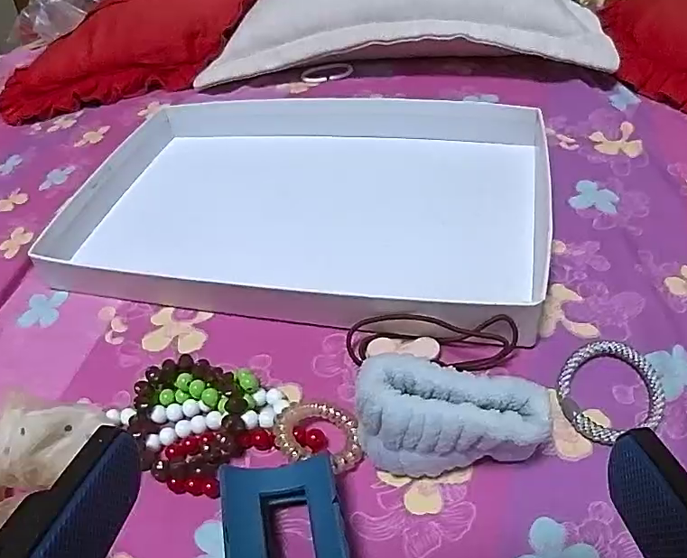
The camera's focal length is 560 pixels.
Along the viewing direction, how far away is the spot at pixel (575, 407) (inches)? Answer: 9.7 inches
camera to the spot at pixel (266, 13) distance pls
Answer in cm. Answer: 54.1 centimeters
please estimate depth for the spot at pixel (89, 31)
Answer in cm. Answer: 62.6 centimeters
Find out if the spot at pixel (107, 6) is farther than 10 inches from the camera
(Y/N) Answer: Y
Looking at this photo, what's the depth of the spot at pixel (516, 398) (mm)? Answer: 214 millimeters
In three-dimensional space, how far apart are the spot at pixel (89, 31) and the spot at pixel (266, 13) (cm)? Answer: 27.0 centimeters
